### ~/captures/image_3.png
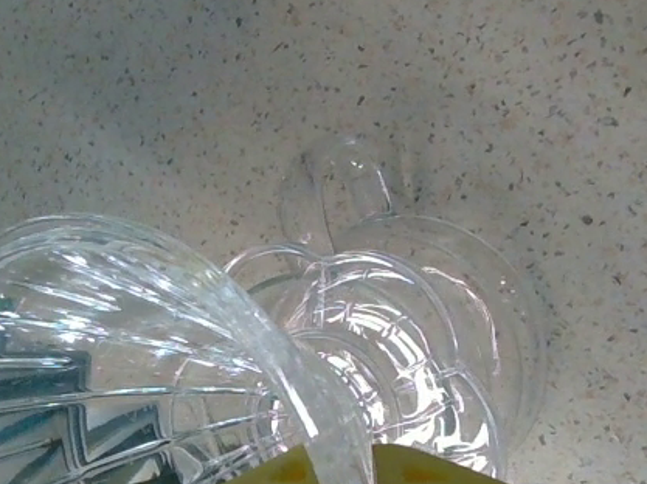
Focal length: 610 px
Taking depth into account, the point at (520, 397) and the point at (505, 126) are 10.7 cm apart.
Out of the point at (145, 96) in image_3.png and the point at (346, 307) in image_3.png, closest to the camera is the point at (346, 307) in image_3.png.
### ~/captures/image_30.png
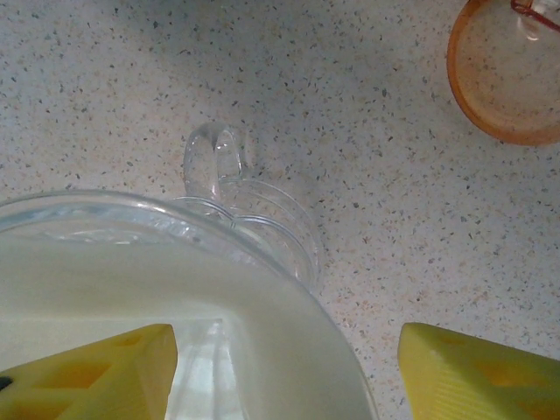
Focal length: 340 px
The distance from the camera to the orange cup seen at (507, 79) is 21.5 cm.
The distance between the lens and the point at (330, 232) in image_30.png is 23.0 cm.
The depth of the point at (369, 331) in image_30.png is 23.5 cm.
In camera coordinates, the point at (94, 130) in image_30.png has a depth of 23.1 cm.
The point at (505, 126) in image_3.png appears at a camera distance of 23.4 cm.
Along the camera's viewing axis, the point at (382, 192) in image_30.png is 22.6 cm out.
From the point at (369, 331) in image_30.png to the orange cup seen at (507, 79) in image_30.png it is 18.6 cm.
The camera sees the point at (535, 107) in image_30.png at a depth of 21.6 cm.
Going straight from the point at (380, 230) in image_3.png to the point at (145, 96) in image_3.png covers 14.2 cm.
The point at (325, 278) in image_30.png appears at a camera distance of 23.3 cm.
